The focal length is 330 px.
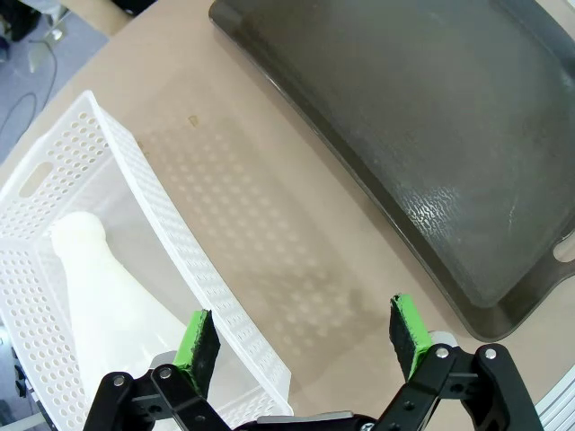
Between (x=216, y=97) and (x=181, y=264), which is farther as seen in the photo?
(x=216, y=97)

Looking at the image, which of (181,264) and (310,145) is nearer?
(181,264)

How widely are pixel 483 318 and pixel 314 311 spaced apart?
0.131m

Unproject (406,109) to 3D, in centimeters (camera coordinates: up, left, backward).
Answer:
(8.8, -9.7, -24.1)

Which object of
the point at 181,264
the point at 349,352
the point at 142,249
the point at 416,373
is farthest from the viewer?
the point at 142,249

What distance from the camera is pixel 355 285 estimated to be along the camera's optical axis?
0.775ft

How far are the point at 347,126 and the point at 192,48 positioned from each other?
6.71 inches

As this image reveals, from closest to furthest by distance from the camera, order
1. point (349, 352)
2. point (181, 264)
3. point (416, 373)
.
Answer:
point (416, 373)
point (181, 264)
point (349, 352)

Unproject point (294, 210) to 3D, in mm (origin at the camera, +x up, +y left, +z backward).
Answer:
(7, -6, -248)

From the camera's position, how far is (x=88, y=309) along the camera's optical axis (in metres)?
0.264

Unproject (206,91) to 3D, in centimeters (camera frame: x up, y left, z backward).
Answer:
(11.5, 7.2, -27.0)

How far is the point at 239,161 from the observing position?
259mm

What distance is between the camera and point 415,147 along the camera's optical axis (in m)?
0.237

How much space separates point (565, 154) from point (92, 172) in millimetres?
453

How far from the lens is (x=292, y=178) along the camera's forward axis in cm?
25.0

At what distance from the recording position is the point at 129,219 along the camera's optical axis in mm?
269

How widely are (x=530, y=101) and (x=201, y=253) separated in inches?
12.66

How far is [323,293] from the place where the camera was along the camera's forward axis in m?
0.239

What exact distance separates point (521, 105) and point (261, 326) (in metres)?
0.296

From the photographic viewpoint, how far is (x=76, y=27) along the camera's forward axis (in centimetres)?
133.1

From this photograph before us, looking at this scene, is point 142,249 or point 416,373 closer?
point 416,373

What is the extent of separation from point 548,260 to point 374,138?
18.1 cm

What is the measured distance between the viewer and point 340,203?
0.799 ft
